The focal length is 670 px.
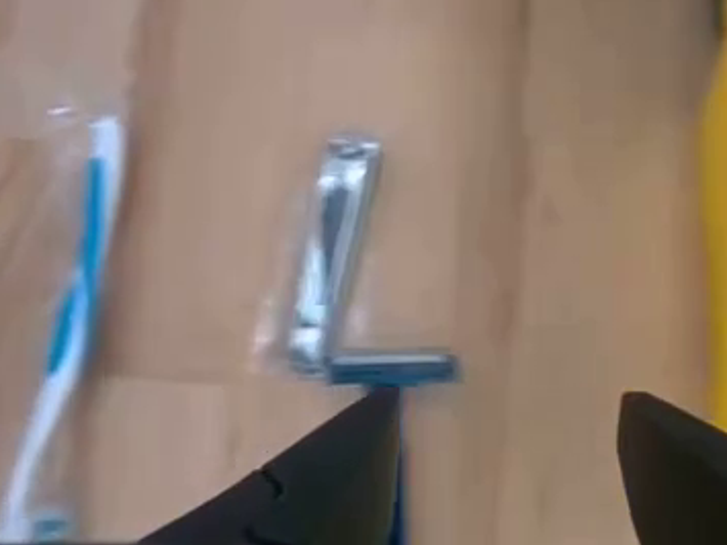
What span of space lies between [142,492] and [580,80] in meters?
0.199

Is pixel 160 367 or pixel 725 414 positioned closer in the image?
pixel 725 414

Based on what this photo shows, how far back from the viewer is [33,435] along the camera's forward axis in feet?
0.708

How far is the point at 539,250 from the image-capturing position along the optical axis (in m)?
0.216

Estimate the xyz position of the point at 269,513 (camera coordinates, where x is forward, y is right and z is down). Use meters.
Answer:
(0.066, -0.009, 0.024)

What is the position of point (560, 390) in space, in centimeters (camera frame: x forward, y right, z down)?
(20.7, 6.4, 3.8)

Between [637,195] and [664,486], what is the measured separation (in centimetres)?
15.4

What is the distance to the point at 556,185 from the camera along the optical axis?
219 millimetres

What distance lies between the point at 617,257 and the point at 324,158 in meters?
0.104

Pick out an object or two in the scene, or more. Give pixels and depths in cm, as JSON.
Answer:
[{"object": "blue razor", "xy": [388, 367], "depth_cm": 21.2}]

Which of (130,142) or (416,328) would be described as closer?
(416,328)

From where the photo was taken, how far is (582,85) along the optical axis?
0.735ft

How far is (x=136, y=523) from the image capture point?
219 mm

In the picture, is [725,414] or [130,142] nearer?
[725,414]

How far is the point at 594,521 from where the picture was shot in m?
0.199

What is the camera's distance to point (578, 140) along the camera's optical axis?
22.1 cm

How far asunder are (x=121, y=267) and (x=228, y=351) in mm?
46

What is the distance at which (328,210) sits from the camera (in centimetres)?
22.6
